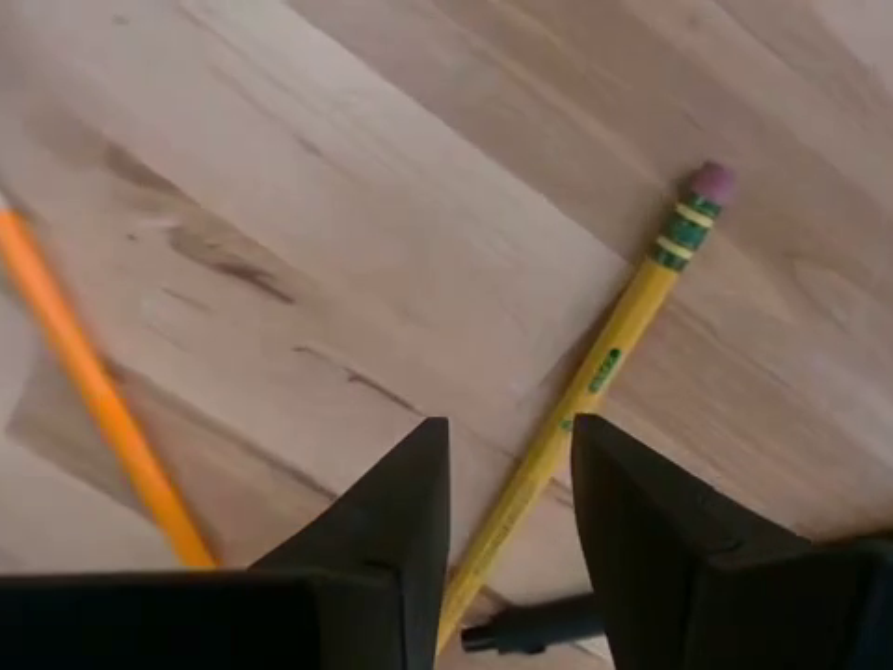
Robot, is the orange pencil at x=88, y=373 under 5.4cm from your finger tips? No
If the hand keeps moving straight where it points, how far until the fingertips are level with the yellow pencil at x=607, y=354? Estimated 2.0cm.
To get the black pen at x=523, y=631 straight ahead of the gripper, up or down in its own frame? It's down.
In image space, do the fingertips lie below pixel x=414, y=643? No.
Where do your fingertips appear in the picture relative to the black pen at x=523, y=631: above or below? In the picture, the fingertips are above the black pen at x=523, y=631.
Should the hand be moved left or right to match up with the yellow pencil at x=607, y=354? Right, as far as I can tell.
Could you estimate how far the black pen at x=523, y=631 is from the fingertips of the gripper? Distance is 7.4cm.
